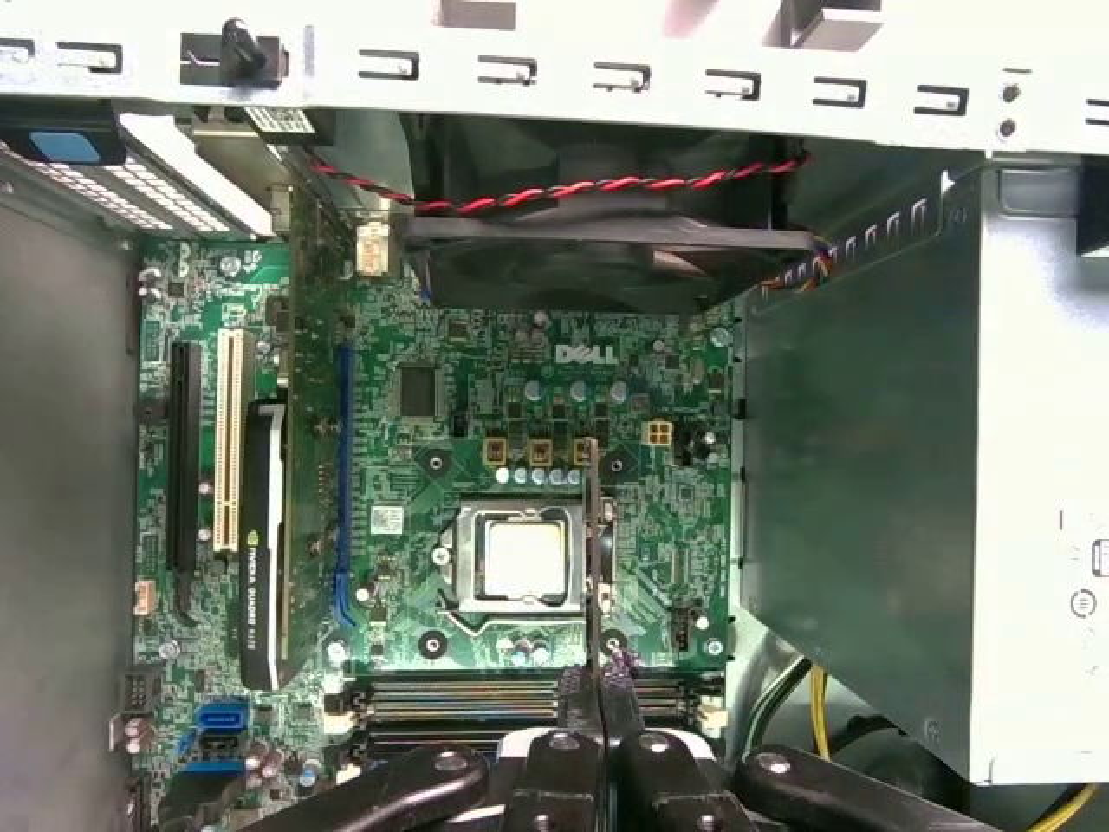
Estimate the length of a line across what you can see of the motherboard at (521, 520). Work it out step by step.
Real span ≈ 24.4 cm
Endpoints: (137, 511), (728, 525)
Apparent span = √((728 − 137)² + (525 − 511)²) = 591 px
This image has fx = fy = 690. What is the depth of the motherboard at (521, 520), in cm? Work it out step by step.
Distance = focal length × real span ÷ apparent span = 690 × 24.4 ÷ 591 = 28.5 cm
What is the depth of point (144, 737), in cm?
26.8
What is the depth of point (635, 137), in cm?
14.3
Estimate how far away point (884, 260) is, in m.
0.19
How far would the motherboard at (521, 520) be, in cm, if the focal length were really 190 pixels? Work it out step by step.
Distance = focal length × real span ÷ apparent span = 190 × 24.4 ÷ 591 = 7.8 cm
